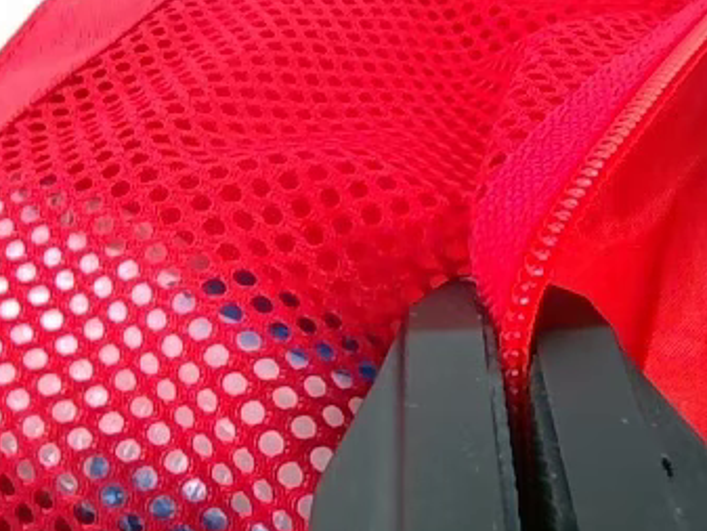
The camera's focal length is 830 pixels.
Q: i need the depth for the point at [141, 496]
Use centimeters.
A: approx. 9.0 centimeters
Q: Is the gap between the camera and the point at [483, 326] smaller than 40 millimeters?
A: no
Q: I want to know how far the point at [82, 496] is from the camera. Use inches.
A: approx. 3.6 inches
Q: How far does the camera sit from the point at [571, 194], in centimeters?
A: approx. 8.0 centimeters
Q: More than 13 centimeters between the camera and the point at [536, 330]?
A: no
